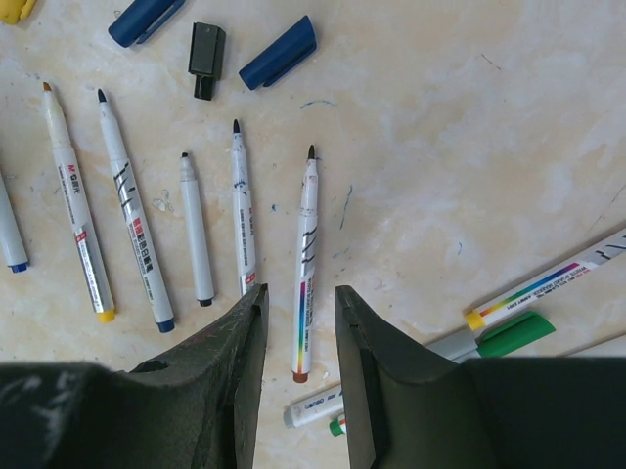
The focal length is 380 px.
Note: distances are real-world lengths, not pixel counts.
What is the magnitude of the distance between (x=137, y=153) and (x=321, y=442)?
0.21 m

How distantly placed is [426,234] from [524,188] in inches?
2.19

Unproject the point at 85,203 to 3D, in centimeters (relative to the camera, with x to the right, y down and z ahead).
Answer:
(-12.5, -1.9, 20.9)

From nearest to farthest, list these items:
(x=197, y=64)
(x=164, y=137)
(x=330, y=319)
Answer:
1. (x=197, y=64)
2. (x=164, y=137)
3. (x=330, y=319)

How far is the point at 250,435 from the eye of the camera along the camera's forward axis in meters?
0.10

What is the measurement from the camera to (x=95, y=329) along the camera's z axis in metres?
0.23

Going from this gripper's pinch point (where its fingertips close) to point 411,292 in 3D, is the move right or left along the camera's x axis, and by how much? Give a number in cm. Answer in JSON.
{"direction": "right", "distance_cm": 5.9}

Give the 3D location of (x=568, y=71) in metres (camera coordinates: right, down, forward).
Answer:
(0.125, -0.081, 0.185)

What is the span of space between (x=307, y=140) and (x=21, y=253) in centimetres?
17.6

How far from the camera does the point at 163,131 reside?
0.662 ft

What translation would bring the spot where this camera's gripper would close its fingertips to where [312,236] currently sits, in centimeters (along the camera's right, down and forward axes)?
(0.3, -2.1, 5.5)

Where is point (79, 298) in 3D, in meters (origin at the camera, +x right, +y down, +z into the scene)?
(-0.141, 0.037, 0.229)

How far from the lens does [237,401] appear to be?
7.8 cm

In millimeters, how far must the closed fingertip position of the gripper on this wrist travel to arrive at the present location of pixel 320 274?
69

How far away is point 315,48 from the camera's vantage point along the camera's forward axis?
0.18m

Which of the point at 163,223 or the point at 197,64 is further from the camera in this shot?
the point at 163,223

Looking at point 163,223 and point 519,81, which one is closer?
point 519,81

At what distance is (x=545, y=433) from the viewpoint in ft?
0.10

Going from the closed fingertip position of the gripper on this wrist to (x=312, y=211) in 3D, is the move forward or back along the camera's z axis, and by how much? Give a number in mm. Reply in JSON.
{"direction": "forward", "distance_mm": 53}

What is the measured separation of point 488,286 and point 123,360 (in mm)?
223

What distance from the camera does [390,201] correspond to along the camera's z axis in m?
0.20

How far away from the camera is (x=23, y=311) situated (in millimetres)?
233

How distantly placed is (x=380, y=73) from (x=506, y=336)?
0.515ft

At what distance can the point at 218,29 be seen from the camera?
178 mm

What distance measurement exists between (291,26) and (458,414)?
192mm

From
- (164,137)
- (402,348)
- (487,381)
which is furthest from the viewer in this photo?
(164,137)

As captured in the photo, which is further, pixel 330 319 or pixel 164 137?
pixel 330 319
